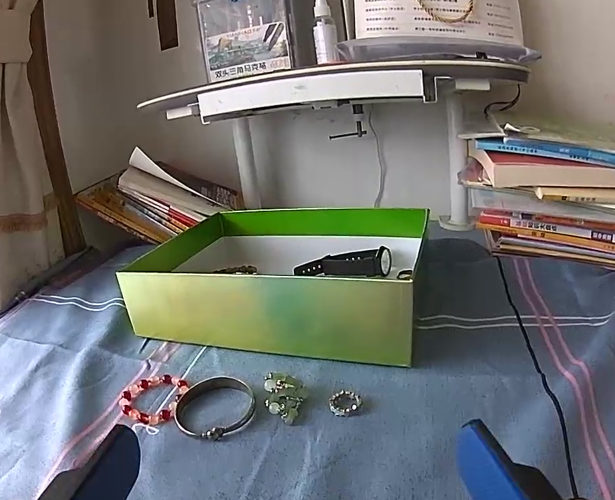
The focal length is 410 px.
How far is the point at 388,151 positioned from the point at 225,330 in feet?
1.534

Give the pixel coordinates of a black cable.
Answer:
(544, 380)

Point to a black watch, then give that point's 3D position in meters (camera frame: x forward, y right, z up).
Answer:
(350,264), at (0.461, 0.049, -0.016)

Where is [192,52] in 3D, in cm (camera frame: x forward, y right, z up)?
(70.0, -21.4, 38.6)

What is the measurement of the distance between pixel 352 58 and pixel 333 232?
0.698 feet

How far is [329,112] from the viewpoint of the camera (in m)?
0.685

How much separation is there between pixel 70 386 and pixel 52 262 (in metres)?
0.377

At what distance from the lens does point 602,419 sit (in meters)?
0.207

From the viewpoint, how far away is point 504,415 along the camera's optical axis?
0.233 meters

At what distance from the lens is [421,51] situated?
0.414m

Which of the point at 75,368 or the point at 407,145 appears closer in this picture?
the point at 75,368

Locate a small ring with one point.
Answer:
(345, 403)

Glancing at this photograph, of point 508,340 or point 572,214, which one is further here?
point 572,214

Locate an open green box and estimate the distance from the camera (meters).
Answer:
(274,314), 0.320 meters

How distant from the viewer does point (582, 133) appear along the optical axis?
1.366 feet

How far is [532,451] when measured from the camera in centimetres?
19.7

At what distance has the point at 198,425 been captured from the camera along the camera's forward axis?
260 millimetres

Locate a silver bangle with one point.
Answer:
[215, 407]

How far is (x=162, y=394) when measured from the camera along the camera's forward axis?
0.298 metres

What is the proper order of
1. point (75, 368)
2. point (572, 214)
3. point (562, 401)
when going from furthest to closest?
point (572, 214)
point (75, 368)
point (562, 401)

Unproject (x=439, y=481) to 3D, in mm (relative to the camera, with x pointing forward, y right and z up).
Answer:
(193, 75, -127)

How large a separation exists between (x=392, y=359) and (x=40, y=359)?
359 mm
